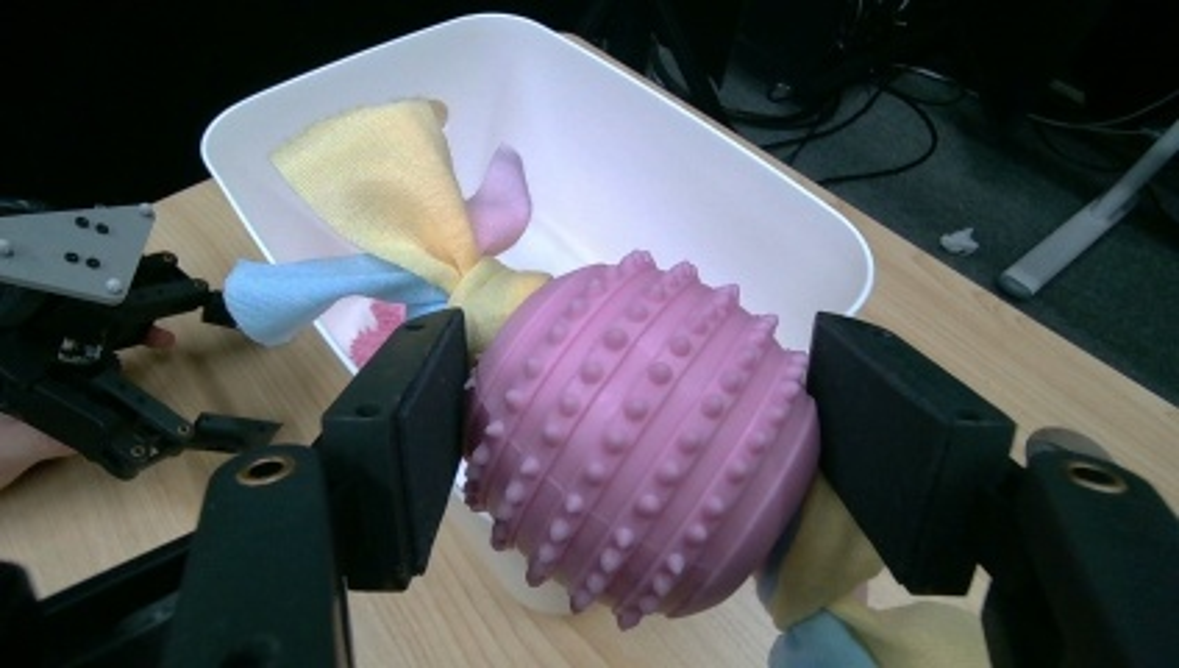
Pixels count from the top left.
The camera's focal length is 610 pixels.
object width the pink spiked bone at pixel (643, 438) - 4.9 cm.
camera depth of the pink spiked bone at pixel (643, 438) - 8.2 cm.
